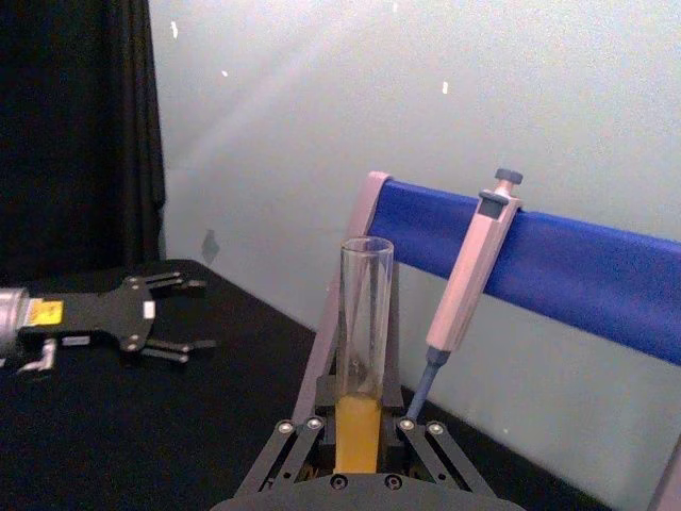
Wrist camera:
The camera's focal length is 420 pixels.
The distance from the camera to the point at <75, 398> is 46.1 cm.
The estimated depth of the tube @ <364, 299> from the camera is 12.5 cm.
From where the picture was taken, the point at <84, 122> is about 90.5 cm away.
